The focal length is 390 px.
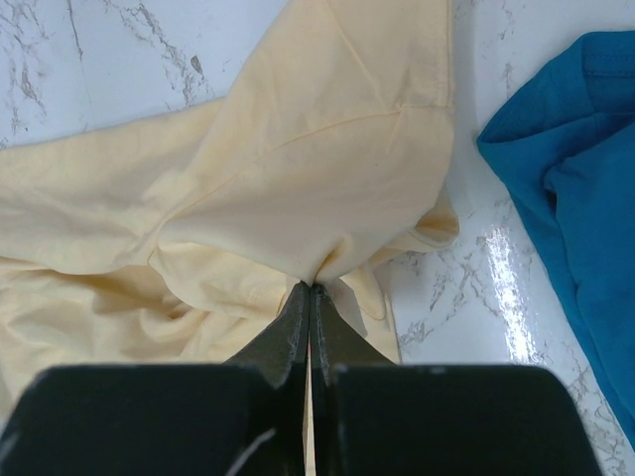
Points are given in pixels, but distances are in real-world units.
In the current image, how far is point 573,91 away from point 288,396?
0.232m

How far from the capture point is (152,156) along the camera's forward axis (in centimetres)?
30.1

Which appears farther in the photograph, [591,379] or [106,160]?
[106,160]

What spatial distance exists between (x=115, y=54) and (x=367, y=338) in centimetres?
30.3

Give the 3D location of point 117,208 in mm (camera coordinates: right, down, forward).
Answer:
(-157, -24, 307)

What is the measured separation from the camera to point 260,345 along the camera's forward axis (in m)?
0.088

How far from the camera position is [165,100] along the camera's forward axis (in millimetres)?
305

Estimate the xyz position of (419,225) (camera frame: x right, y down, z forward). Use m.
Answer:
(0.060, -0.008, 0.226)

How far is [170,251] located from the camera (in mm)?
271

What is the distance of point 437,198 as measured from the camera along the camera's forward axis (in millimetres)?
223

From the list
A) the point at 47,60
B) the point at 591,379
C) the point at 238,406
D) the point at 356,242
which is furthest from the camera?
the point at 47,60

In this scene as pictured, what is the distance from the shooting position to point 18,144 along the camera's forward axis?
36.7cm

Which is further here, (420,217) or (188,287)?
(188,287)

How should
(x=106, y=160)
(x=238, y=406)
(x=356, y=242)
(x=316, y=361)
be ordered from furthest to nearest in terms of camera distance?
(x=106, y=160) > (x=356, y=242) > (x=316, y=361) > (x=238, y=406)

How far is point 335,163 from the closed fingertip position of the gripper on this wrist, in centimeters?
11.4

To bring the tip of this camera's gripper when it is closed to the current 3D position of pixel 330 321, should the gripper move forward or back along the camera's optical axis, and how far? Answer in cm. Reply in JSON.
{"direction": "back", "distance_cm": 4.5}

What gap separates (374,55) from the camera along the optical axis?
23.0 centimetres

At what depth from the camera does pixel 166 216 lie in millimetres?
285

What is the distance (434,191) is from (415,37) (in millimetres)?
91

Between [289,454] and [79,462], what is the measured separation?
1.59 inches

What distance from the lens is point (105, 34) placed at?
0.319 m

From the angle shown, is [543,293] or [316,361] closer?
[316,361]

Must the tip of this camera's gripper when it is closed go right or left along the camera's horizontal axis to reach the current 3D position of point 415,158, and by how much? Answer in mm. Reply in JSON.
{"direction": "right", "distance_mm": 60}

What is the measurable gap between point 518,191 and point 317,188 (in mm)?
114

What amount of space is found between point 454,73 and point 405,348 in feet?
0.569

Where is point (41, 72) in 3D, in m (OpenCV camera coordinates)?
(-0.249, -0.151, 0.349)

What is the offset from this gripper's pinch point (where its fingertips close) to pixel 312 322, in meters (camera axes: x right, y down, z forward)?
(0.001, 0.002, -0.044)
